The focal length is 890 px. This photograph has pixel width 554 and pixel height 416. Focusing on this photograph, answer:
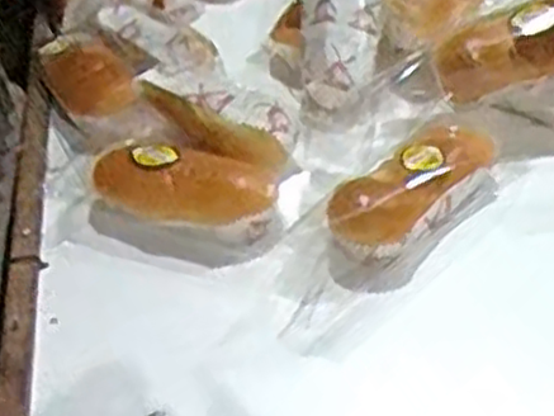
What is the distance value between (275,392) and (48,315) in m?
0.173

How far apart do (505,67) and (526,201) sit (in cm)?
11.0

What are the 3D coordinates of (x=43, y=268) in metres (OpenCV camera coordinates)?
(-0.166, 0.043, 0.656)

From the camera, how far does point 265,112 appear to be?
2.190ft

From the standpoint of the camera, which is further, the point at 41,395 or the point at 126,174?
the point at 126,174

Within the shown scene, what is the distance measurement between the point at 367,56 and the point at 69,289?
295 millimetres

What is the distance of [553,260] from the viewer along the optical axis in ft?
1.971

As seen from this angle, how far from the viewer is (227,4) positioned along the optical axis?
0.900 metres

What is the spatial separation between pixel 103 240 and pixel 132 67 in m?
0.167

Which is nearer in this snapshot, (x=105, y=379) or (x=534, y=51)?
(x=105, y=379)

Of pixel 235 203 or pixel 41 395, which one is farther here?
pixel 235 203

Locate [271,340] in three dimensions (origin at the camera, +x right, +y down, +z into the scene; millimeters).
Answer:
(-3, 86, 586)

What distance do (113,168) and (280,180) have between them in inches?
5.21

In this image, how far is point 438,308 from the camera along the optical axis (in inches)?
22.98

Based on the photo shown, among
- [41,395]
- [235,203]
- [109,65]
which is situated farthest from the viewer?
[109,65]

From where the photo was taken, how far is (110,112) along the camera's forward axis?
749 millimetres

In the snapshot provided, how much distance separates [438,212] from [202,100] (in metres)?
0.195

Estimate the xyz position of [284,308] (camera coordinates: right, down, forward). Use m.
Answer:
(0.005, 0.067, 0.600)

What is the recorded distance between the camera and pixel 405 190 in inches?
24.49

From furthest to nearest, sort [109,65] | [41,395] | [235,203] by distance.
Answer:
[109,65]
[235,203]
[41,395]

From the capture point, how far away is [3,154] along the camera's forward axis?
2.488 ft

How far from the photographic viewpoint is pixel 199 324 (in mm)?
606

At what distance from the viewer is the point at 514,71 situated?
0.675 m
